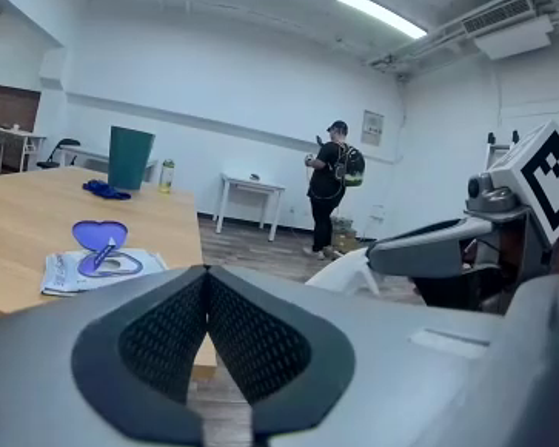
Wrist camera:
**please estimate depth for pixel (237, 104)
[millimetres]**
Approx. 2962 millimetres

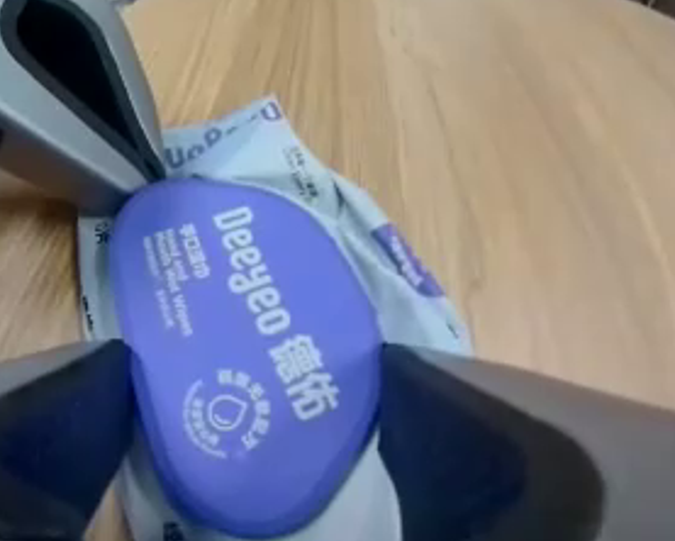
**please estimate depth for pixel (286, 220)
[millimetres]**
Approx. 115 millimetres

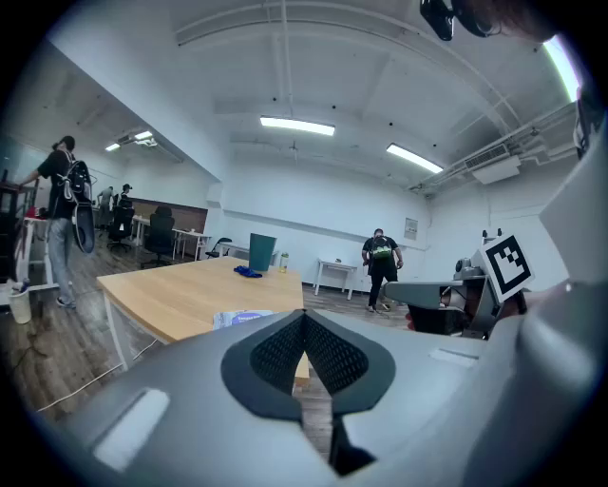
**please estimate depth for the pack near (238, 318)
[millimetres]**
Approx. 370 millimetres

